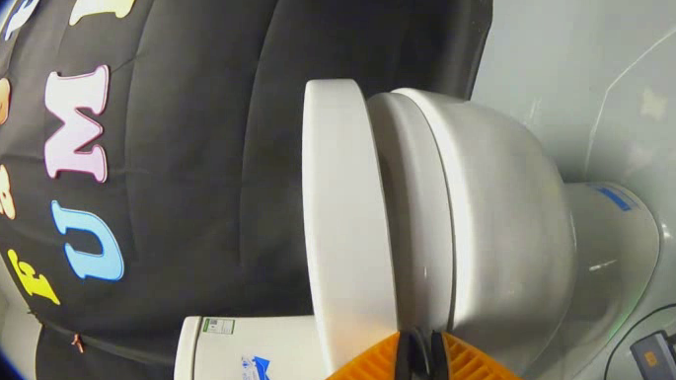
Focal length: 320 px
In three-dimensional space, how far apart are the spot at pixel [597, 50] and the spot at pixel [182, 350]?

Straight line: 34.0 in.

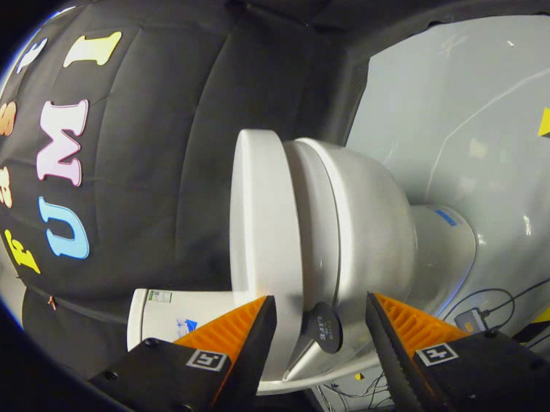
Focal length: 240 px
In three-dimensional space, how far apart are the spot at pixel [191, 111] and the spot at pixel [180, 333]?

Straight line: 29.0 in.

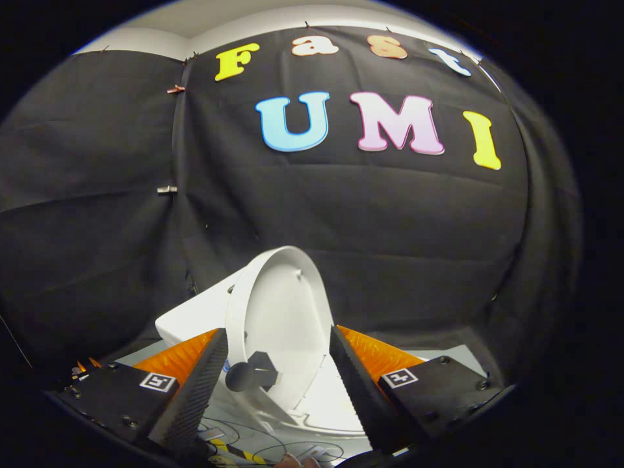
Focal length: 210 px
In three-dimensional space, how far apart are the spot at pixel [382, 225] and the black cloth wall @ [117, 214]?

Straight line: 48.1 in.

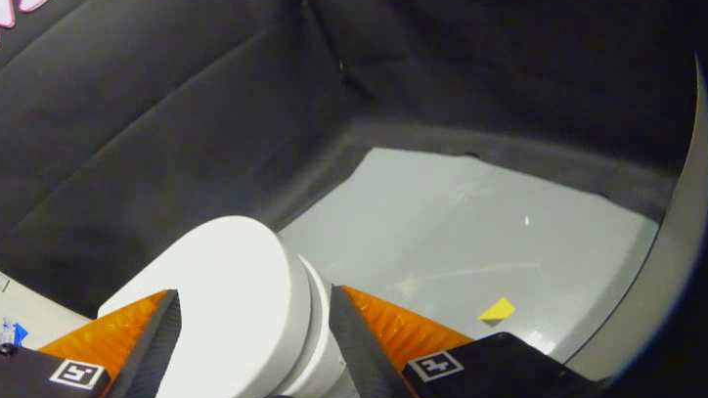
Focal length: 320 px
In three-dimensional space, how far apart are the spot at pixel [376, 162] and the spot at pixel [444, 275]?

Straight line: 17.9 in.

